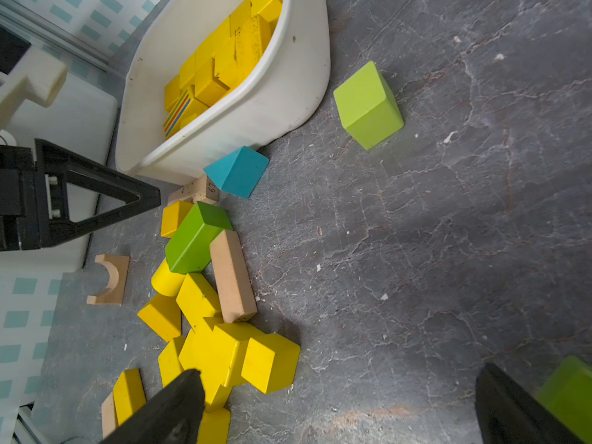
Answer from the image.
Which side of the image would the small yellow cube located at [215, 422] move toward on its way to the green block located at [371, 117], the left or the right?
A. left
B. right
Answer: B
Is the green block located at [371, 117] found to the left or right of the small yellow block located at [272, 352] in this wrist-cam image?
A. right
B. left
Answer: A
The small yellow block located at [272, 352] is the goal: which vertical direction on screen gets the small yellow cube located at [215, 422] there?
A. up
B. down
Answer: A
